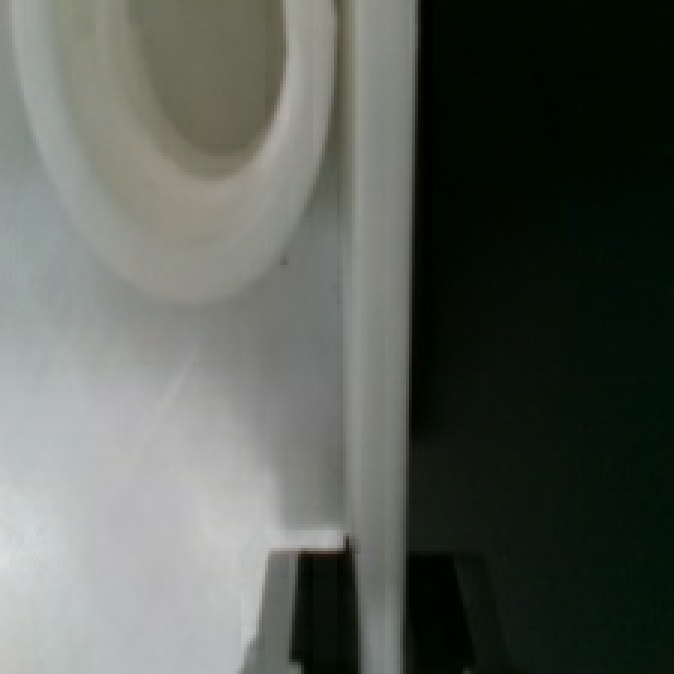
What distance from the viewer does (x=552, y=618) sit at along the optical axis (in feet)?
0.428

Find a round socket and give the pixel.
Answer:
(176, 136)
